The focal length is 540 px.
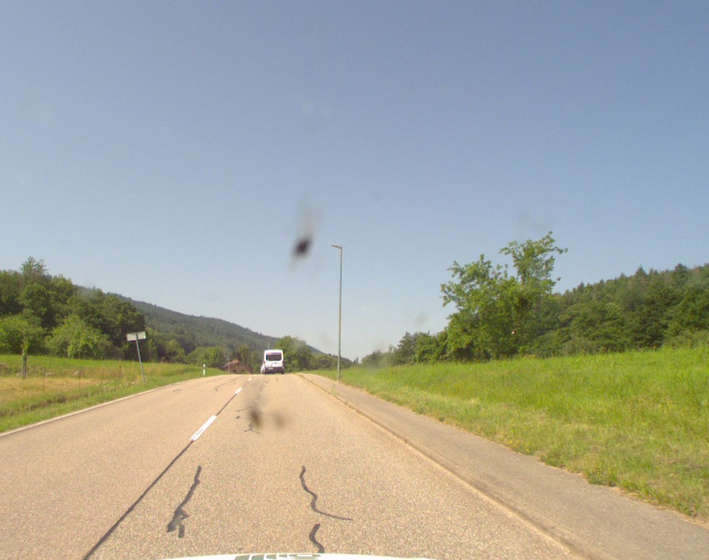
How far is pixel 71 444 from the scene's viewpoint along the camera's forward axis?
8.15m

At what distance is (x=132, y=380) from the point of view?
2829 cm

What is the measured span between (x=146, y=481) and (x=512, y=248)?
2555cm

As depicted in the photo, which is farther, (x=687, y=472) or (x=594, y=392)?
(x=594, y=392)

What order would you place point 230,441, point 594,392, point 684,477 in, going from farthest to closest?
point 594,392 > point 230,441 > point 684,477

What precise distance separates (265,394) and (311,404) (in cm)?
445

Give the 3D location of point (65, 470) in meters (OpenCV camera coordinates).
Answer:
(-3.83, 2.47, 6.33)

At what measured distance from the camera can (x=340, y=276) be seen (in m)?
30.8

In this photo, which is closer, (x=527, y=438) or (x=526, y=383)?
(x=527, y=438)

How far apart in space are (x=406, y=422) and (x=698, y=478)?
6300 mm

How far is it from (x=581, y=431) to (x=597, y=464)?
1.51 meters

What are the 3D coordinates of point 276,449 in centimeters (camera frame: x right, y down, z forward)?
(-128, 266, 819)

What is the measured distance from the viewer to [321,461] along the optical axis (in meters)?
7.29

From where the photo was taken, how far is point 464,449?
8.23 m

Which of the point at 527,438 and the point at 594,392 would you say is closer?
the point at 527,438

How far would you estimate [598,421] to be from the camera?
8.31 meters

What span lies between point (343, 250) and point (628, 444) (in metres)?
24.9

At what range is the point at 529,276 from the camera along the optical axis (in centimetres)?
2798

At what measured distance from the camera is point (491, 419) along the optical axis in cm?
1021

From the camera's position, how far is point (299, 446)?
28.3ft

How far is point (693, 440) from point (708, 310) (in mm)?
76811

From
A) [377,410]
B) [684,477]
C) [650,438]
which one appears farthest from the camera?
[377,410]

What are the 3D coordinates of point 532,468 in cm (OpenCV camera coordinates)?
(220, 237, 699)
